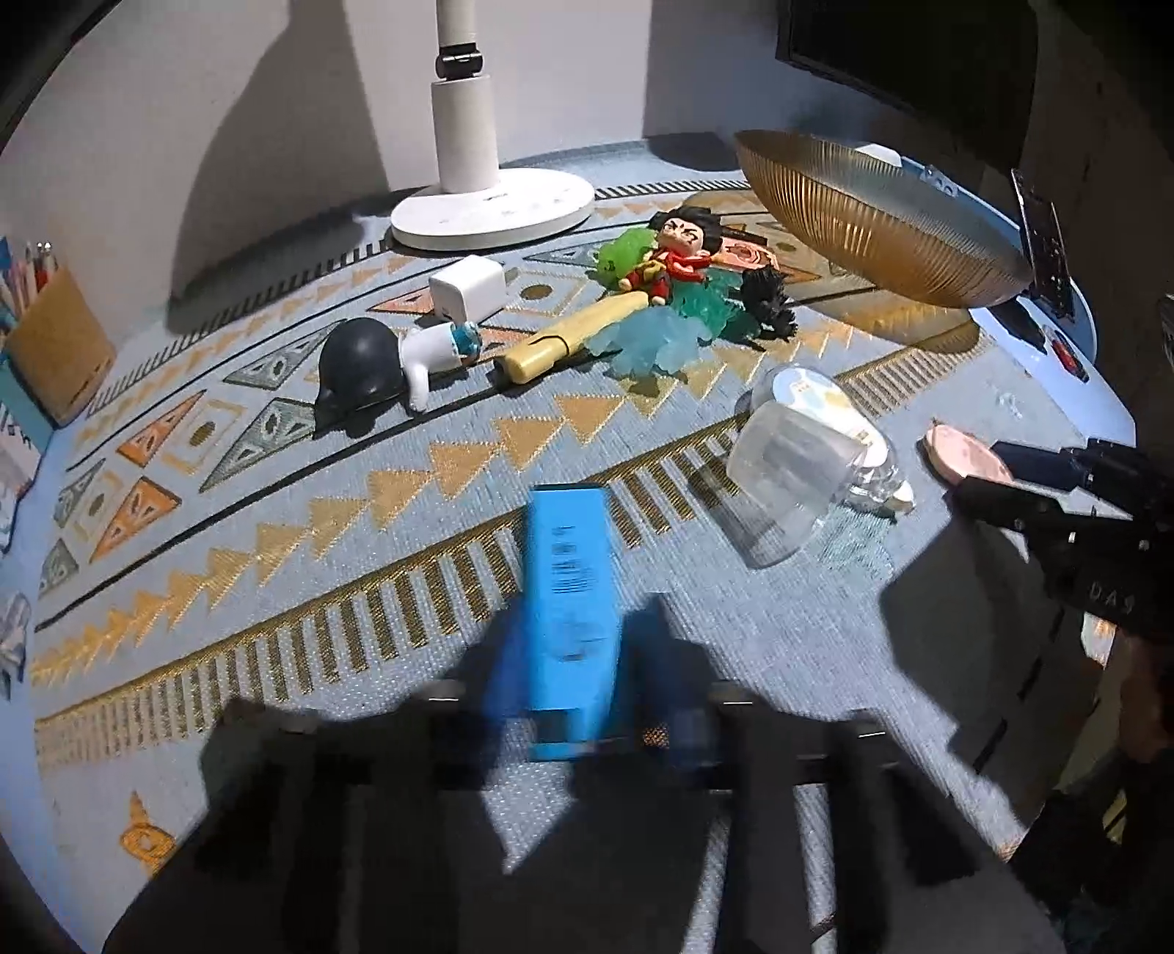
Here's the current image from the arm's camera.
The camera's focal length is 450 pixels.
Scanning upward from the bottom edge of the image, which of the slim blue rectangular block seen at (572, 617) or the red-clothed figurine do you hit first?
Answer: the slim blue rectangular block
Scanning the photo from top to bottom, which of the slim blue rectangular block seen at (572, 617) or the red-clothed figurine would you reach last?
Answer: the slim blue rectangular block
If a sonar at the camera pinged, whose echo would come back first, the red-clothed figurine or the slim blue rectangular block seen at (572, 617)?
Answer: the slim blue rectangular block
